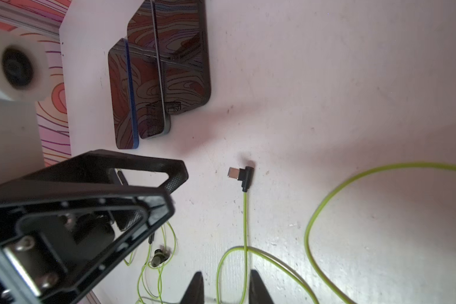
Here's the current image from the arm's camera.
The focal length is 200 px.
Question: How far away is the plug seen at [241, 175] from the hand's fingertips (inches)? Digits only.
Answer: 3.5

